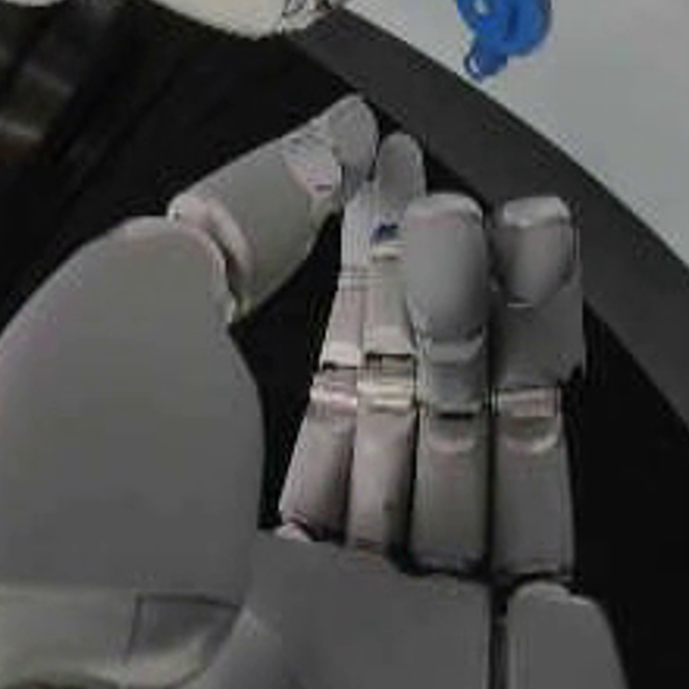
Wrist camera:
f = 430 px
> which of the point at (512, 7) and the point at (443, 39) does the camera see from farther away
the point at (443, 39)
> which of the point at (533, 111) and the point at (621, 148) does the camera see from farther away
the point at (533, 111)
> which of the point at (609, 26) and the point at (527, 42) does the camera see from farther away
the point at (527, 42)
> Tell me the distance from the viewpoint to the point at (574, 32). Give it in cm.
about 16.5 cm
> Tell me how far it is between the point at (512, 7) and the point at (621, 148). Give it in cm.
about 8.0 cm
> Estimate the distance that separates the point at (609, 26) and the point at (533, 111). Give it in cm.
about 8.5 cm
